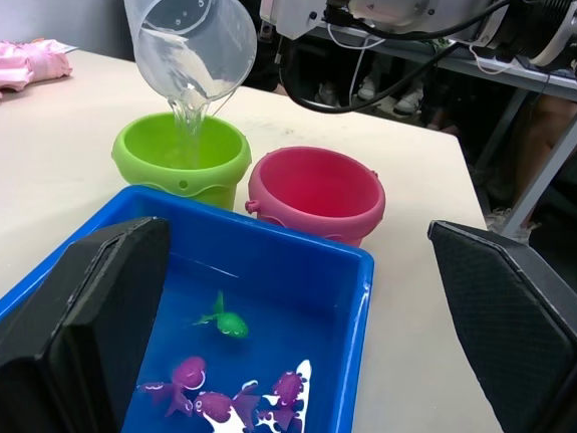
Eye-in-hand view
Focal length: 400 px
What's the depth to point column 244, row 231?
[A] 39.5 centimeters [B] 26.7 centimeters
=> [B] 26.7 centimeters
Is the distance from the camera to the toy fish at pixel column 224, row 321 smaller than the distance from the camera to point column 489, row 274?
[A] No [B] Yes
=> [A] No
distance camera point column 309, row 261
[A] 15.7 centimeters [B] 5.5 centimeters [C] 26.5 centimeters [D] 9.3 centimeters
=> [C] 26.5 centimeters
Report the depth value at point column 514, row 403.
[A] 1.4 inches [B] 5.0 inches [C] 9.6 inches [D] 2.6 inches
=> [D] 2.6 inches
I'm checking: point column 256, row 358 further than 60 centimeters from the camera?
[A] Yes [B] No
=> [B] No
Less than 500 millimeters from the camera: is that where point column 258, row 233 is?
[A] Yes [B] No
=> [A] Yes
